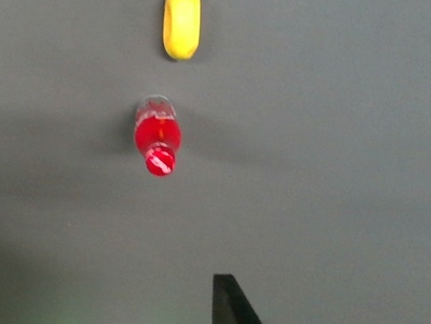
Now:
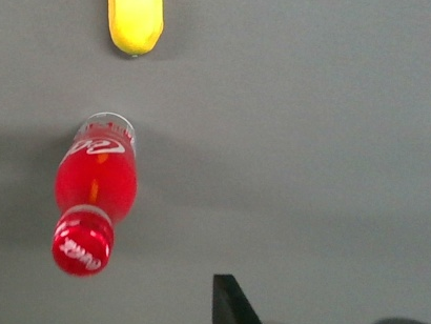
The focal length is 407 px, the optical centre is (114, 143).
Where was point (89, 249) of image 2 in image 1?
[165, 162]
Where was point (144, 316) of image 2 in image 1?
[170, 234]
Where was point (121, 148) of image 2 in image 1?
[172, 117]
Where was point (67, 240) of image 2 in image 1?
[154, 157]
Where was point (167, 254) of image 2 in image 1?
[189, 191]
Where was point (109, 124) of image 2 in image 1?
[161, 102]
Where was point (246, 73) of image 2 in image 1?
[248, 74]
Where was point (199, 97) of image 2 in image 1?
[217, 88]
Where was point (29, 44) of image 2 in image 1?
[110, 49]
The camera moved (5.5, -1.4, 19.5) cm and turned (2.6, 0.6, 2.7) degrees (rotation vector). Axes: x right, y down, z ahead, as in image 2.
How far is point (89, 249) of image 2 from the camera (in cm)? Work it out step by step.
Same point in image 1: (165, 162)
Lens distortion: small
Without the rotation = (165, 162) rotated by (-2.6, -0.6, -2.7) degrees = (162, 178)
Disparity in x = 162 - 89 = 73 px
Pixels from centre = 162 - 114 = 48 px
Depth = (focal length × move right - pixels from centre × move ahead) / disparity = (407 × 5.5 - 48 × 19.5) / 73 = (2238.5 - 936) / 73 = 1302.5 / 73 = 17.8 cm
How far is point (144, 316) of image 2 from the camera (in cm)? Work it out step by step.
Same point in image 1: (170, 234)
Lens distortion: small
Without the rotation = (170, 234) rotated by (-2.6, -0.6, -2.7) degrees = (171, 251)
Disparity in y = 251 - 316 = -65 px
Pixels from centre = 251 - 143 = 108 px
Depth = (focal length × move down - pixels from centre × move ahead) / disparity = (407 × (-1.4) - 108 × 19.5) / (-65) = (-569.8 - 2106) / (-65) = -2675.8 / (-65) = 41.2 cm
